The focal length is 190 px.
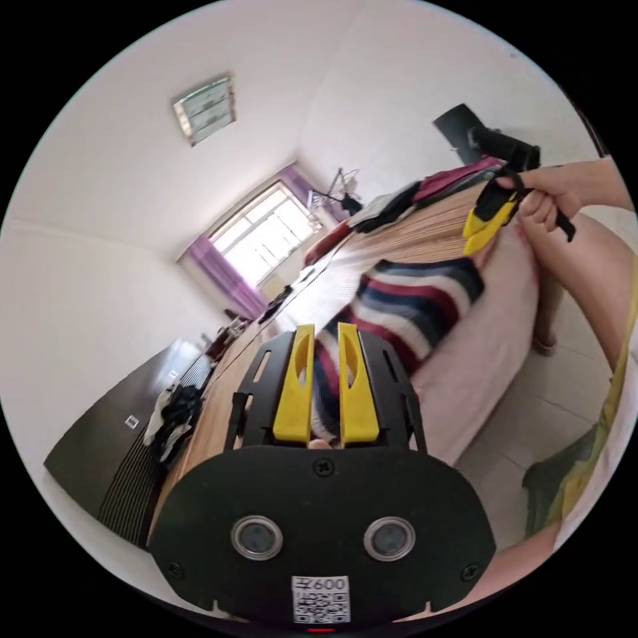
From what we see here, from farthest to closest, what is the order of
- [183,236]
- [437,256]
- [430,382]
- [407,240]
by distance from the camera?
[183,236] → [407,240] → [437,256] → [430,382]

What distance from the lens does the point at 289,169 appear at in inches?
182.95

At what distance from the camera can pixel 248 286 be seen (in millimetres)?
5053

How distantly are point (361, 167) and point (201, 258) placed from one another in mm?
4763

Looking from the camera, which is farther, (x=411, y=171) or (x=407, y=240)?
(x=411, y=171)

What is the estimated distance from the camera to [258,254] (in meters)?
5.322

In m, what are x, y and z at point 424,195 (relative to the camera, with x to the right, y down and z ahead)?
(0.568, -0.710, 0.788)

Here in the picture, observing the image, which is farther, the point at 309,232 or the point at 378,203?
the point at 309,232

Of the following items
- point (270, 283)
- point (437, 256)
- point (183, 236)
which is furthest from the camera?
point (270, 283)

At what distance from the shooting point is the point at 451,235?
46.7cm

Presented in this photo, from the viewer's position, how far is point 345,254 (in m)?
1.319

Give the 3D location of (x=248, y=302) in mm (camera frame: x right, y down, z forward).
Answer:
(-2096, -644, 5164)

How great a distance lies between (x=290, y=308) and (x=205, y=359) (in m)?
2.124

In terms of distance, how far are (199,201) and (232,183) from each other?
3.100 feet

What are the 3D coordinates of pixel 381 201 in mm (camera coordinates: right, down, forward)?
(415, -848, 1084)

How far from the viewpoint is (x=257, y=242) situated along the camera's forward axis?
5243 millimetres

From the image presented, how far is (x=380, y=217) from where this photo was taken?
100.0 centimetres

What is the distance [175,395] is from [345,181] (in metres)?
4.462

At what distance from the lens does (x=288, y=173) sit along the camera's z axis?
4696mm

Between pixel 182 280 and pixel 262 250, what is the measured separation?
8.400ft

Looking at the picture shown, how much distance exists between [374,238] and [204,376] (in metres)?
2.602

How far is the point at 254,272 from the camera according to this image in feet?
17.619

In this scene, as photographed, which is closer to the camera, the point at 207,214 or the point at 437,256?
the point at 437,256
